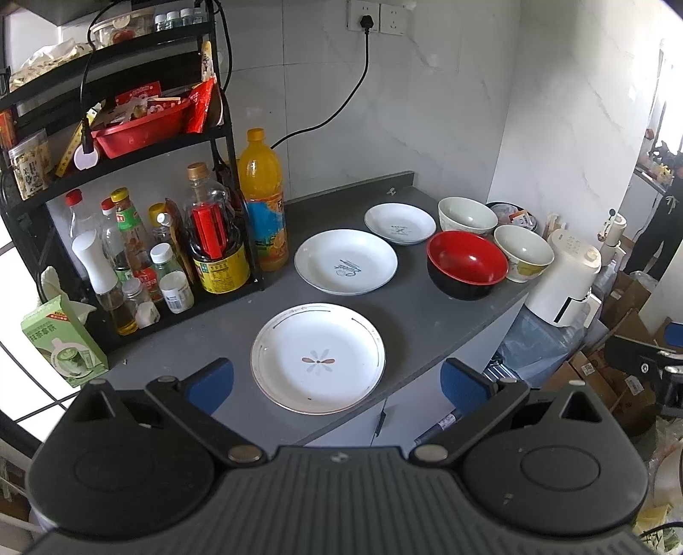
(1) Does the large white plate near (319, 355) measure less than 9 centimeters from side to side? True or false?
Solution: false
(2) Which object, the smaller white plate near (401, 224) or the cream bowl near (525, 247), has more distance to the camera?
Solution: the smaller white plate
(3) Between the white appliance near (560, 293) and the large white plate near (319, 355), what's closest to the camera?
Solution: the large white plate
